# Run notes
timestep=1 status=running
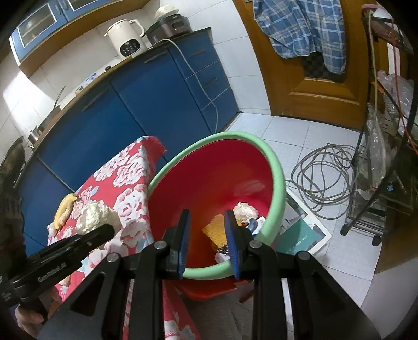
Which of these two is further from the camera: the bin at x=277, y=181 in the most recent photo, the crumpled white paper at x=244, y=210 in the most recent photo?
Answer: crumpled white paper
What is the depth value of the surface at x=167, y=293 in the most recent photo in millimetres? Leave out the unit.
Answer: 146
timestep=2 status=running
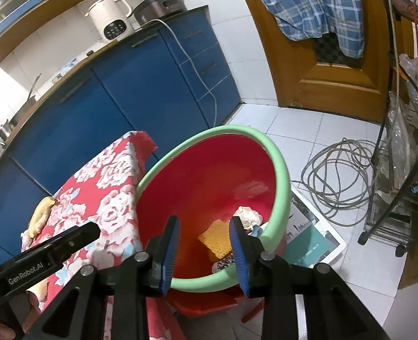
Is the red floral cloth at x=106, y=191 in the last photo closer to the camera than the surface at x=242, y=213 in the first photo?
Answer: yes
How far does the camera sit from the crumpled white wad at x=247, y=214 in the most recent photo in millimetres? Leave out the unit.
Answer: 413
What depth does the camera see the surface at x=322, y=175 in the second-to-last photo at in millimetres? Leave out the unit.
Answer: 674
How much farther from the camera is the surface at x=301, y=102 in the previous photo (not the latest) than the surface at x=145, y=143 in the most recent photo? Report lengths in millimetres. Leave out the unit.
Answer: 377
